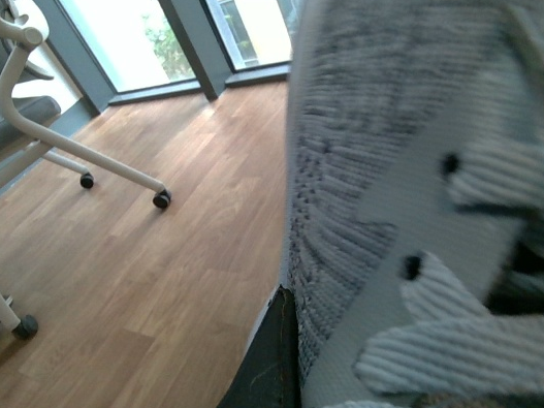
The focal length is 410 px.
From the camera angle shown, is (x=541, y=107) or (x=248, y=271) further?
(x=248, y=271)

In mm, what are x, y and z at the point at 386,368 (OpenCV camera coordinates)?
(18, 26, 64)

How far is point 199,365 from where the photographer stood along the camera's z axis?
75.3cm

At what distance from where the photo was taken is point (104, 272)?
1.11m

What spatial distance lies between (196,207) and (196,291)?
339 millimetres

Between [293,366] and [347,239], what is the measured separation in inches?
0.92

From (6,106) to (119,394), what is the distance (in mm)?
614

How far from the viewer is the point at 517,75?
0.07 metres

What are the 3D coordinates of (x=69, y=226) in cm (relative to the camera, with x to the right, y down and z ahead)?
(-70.7, 7.9, 141.6)

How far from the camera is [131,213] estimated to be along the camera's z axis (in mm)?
1311

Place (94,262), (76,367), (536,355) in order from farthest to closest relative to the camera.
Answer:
(94,262) → (76,367) → (536,355)

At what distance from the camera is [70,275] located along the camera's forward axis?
1.16m

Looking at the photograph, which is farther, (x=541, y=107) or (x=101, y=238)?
(x=101, y=238)

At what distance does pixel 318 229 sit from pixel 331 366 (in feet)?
0.08

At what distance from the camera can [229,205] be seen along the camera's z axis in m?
1.12

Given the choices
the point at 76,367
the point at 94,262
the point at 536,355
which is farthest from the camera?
the point at 94,262

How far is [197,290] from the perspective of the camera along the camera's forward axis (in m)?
0.90

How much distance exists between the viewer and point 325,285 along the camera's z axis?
7.3cm

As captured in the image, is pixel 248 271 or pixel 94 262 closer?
pixel 248 271

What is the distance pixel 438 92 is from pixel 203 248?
974 mm

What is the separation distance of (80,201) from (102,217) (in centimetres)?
24.1

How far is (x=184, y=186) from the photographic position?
4.295 ft

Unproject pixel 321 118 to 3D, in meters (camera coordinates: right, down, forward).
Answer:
(0.010, -0.017, 0.081)
